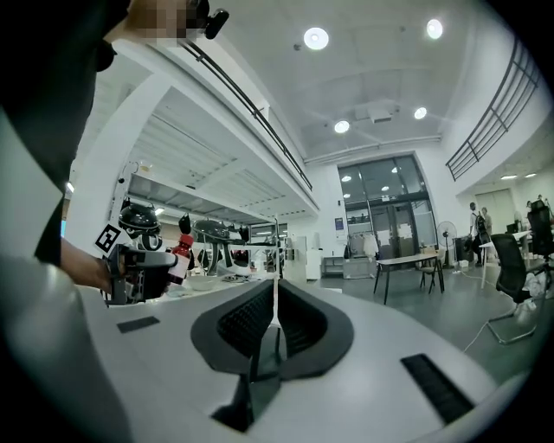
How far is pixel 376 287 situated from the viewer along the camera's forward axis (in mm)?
2207

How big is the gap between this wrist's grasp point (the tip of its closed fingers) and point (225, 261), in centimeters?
111.5

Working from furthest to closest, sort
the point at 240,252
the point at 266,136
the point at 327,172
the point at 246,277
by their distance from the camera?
the point at 327,172, the point at 240,252, the point at 266,136, the point at 246,277

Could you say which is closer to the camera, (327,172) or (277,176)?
(277,176)

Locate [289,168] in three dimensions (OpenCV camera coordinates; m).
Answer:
(0.220, -0.987, 2.460)

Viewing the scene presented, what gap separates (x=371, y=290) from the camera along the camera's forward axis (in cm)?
240.9

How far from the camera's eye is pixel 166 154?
1.712 meters

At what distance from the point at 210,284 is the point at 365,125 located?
239.05 inches

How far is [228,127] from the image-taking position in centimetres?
123.1

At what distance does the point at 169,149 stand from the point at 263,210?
11.705ft

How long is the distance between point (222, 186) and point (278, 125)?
103.67 inches

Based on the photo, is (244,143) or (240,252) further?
(240,252)

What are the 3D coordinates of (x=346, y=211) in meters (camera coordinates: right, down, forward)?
(2.653, -0.274, 4.739)

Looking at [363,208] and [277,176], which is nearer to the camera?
[277,176]

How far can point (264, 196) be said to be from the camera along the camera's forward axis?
3.761 m

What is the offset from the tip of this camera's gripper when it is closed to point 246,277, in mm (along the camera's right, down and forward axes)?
(-364, 628, 1311)

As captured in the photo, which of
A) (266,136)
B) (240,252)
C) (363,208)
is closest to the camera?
(266,136)

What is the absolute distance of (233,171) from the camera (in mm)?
2084

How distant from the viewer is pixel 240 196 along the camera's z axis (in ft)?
11.958

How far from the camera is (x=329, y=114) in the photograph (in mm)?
3752

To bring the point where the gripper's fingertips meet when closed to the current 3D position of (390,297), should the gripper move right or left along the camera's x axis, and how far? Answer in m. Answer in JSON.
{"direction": "right", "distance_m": 2.146}

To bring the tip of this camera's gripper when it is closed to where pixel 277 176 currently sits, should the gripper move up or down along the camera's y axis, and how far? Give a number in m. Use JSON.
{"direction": "up", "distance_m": 0.800}

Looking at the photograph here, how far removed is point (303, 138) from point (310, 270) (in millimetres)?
5227

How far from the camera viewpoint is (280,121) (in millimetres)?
3657

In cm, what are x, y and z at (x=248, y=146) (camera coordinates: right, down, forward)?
(-38.6, -91.8, 152.2)

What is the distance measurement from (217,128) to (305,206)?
3052 millimetres

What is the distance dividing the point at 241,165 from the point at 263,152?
43.4 centimetres
